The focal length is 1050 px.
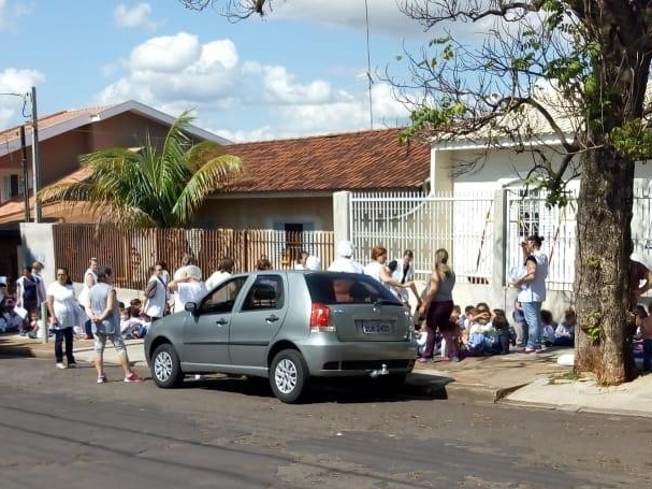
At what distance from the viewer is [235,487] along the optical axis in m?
7.36

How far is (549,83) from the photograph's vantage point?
1165 cm

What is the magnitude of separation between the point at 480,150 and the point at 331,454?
11.2 m

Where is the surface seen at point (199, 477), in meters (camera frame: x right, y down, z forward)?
(-0.93, 1.71, 7.70)

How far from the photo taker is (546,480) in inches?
290

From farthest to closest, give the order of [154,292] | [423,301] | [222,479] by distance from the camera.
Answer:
[154,292] > [423,301] > [222,479]

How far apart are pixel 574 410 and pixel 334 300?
8.98ft

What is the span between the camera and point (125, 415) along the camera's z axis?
35.7 feet

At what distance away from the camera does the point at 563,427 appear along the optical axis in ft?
31.6

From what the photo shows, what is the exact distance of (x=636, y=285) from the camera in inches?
462

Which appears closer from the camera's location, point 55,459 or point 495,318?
point 55,459

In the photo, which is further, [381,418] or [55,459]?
[381,418]

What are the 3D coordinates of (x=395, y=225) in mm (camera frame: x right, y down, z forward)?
(1168, -324, 17585)

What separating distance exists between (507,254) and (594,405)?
18.2 feet

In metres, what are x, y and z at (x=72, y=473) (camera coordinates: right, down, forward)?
(-1.94, 1.75, 8.01)

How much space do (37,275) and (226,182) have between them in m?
4.92

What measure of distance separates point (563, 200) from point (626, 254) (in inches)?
35.6

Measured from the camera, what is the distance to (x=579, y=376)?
1167 cm

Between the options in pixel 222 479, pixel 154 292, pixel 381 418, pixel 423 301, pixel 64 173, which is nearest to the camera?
pixel 222 479

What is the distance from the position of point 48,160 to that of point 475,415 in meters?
25.6

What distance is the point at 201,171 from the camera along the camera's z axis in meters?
23.2

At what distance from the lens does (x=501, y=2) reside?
11.3 metres

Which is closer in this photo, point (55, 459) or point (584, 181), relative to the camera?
point (55, 459)
